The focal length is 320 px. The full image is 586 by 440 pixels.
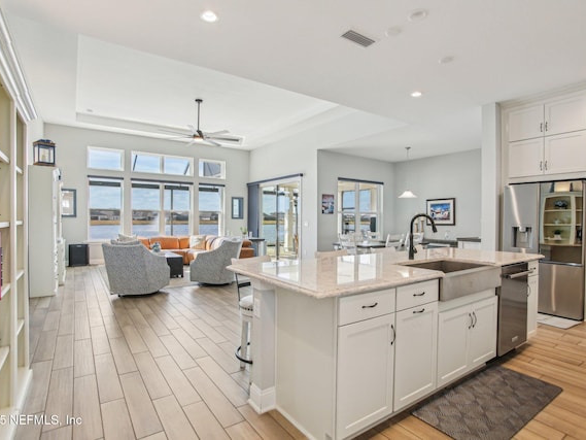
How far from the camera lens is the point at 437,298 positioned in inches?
86.2

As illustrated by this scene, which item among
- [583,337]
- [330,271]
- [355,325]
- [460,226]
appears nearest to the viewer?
[355,325]

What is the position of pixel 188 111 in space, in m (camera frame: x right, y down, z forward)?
(-2.28, -2.37, 7.17)

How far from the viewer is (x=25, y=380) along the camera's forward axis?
242 cm

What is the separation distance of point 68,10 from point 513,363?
4.76 meters

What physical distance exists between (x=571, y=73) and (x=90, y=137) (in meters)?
9.52

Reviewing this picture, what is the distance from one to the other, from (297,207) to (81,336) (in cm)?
560

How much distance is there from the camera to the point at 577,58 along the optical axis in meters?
3.31

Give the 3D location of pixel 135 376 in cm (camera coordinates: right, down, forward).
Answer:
(-126, 126, 263)

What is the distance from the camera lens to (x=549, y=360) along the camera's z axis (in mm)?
2895

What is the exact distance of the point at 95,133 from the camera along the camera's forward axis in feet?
27.4

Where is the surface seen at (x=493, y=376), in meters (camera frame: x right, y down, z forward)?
(1.62, 1.26, 2.59)

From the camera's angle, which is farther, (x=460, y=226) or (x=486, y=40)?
(x=460, y=226)

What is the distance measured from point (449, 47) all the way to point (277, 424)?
3536mm

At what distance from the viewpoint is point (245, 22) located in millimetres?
2766

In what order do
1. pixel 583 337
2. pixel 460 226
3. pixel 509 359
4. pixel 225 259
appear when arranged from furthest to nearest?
pixel 460 226 > pixel 225 259 > pixel 583 337 > pixel 509 359

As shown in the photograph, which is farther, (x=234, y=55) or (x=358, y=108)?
(x=358, y=108)

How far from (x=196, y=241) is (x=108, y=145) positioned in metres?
3.34

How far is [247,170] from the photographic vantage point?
1051 centimetres

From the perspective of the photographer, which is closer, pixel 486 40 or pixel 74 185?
pixel 486 40

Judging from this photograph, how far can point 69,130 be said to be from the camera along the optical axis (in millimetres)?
8091

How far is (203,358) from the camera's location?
2.95m

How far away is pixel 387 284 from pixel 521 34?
2747mm
